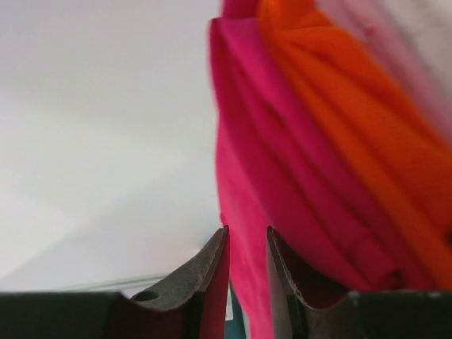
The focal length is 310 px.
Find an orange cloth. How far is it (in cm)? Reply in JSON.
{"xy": [441, 206], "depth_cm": 8.8}
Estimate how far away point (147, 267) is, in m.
1.041
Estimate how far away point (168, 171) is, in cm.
64.8
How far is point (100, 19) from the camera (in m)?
0.381
